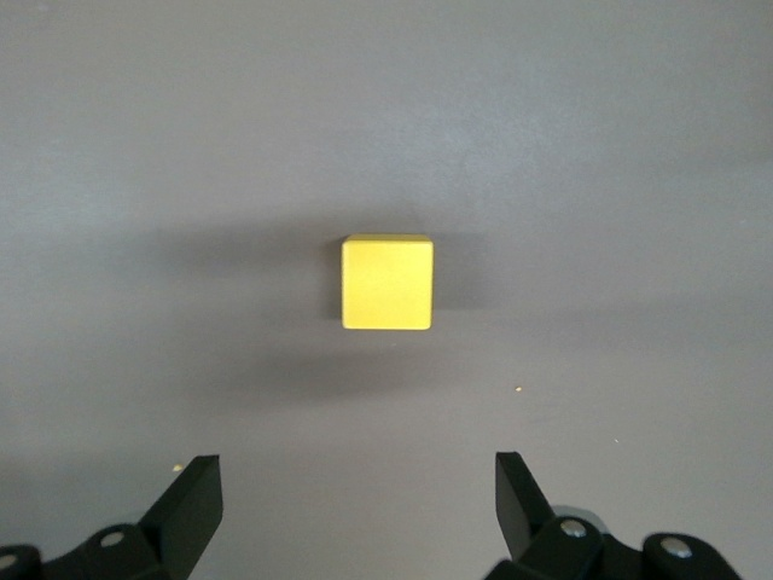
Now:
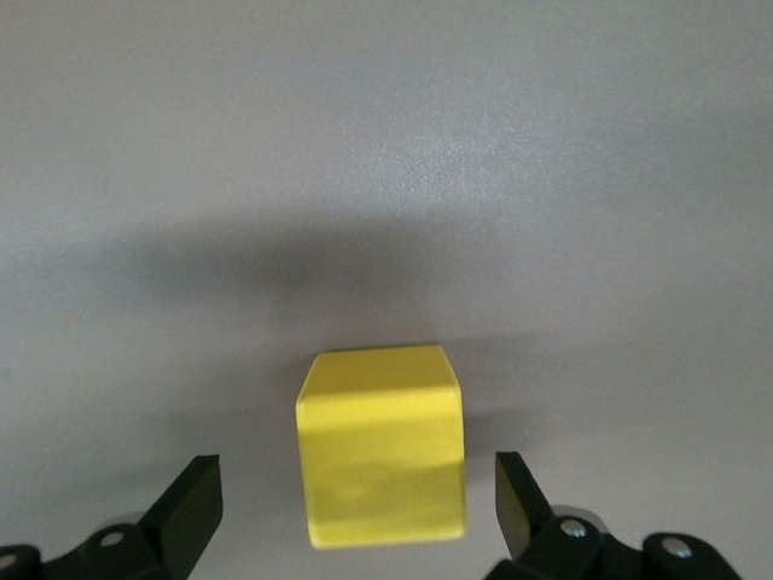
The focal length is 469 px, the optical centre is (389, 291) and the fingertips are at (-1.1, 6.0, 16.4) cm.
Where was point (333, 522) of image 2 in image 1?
[358, 313]
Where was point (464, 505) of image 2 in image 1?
[430, 310]
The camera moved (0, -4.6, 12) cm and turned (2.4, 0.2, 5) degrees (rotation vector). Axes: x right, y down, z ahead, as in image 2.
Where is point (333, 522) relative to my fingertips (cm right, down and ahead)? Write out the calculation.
Match in image 1: (358, 313)
Lens distortion: small
Without the rotation = (358, 313) rotated by (-2.4, -0.2, -5) degrees = (359, 335)
Parallax in y = 335 - 522 = -187 px
Pixels from centre = 335 - 291 = 44 px
Depth = (focal length · move down - pixels from centre · move ahead) / parallax = (469 · (-4.6) - 44 · 12) / (-187) = (-2157.4 - 528) / (-187) = -2685.4 / (-187) = 14.4 cm
Right of the camera = (x - centre x) · depth / focal length = (333 - 389) · 14.4 / 469 = -1.7 cm
Down from the camera = (y - centre y) · depth / focal length = (522 - 291) · 14.4 / 469 = 7.1 cm
Offset = (right, down, depth) - fingertips = (-1.7, 7.1, 14.4) - (-1.1, 6.0, 16.4) = (-0.6, 1.1, -2.0) cm
Between the fingers? yes
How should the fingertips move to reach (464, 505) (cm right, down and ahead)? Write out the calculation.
Match in image 1: (430, 310)
Lens distortion: small
Without the rotation = (430, 310) rotated by (-2.4, -0.2, -5) degrees = (431, 326)
Parallax in y = 326 - 505 = -179 px
Pixels from centre = 326 - 291 = 35 px
Depth = (focal length · move down - pixels from centre · move ahead) / parallax = (469 · (-4.6) - 35 · 12) / (-179) = (-2157.4 - 420) / (-179) = -2577.4 / (-179) = 14.4 cm
Right of the camera = (x - centre x) · depth / focal length = (464 - 389) · 14.4 / 469 = 2.3 cm
Down from the camera = (y - centre y) · depth / focal length = (505 - 291) · 14.4 / 469 = 6.6 cm
Offset = (right, down, depth) - fingertips = (2.3, 6.6, 14.4) - (-1.1, 6.0, 16.4) = (3.4, 0.6, -2.0) cm
Between the fingers? maybe
